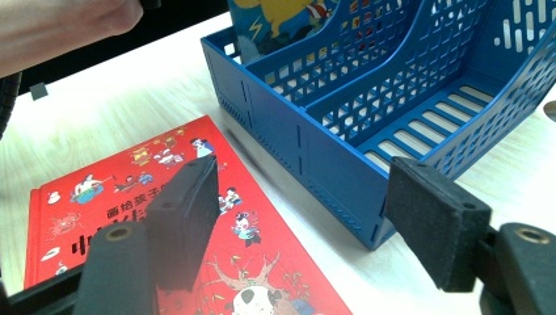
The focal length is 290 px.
How far away from the viewer does the point at column 518, row 85 sit?
=> 19.9 cm
How far away from the viewer does the red book seen at column 78, row 197 sit?
=> 25.8 cm
How far away from the viewer does the point at column 432, row 19 sit?
=> 24.1 cm
How far away from the viewer does the point at column 422, row 46 sit?
=> 25.7 cm
